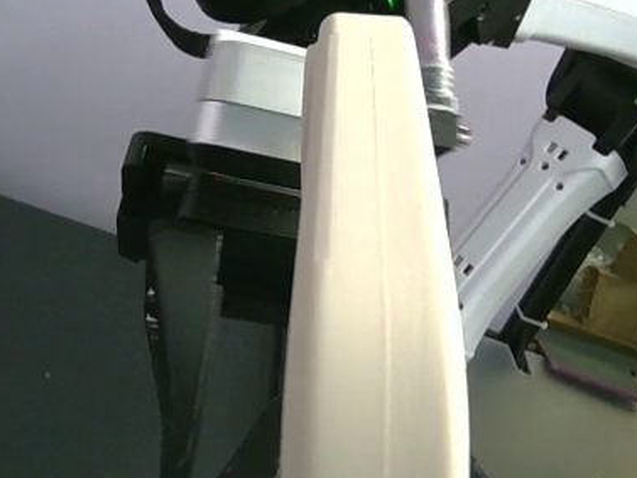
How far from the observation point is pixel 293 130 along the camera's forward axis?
13.9 centimetres

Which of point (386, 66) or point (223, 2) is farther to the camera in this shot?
point (223, 2)

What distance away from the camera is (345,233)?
71 millimetres

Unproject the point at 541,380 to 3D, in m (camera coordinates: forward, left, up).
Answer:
(0.825, -0.279, -0.177)

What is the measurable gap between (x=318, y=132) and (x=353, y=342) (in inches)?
1.15

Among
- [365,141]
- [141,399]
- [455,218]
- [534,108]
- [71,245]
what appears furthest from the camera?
[455,218]

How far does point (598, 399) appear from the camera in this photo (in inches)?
33.16

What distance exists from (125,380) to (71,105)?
33.3cm

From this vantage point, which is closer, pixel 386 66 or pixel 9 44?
pixel 386 66

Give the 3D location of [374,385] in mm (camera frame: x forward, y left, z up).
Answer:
(61, -5, -13)

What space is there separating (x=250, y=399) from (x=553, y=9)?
41.7 centimetres

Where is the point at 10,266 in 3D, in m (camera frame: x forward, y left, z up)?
(0.619, 0.280, -0.024)

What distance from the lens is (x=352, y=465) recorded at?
0.189ft

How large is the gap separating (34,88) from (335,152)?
72.8cm

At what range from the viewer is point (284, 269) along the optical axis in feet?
0.713

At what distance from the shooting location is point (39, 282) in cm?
61.7

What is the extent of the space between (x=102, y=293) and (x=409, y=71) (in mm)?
596

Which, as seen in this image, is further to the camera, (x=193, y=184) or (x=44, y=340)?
(x=44, y=340)

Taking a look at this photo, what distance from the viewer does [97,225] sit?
0.797 metres

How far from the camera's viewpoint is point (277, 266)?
21.4 centimetres

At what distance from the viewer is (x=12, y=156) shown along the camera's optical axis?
29.69 inches

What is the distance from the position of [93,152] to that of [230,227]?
0.620 metres

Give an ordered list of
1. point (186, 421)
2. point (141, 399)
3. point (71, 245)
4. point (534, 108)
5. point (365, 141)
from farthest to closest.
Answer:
point (534, 108) > point (71, 245) > point (141, 399) > point (186, 421) > point (365, 141)
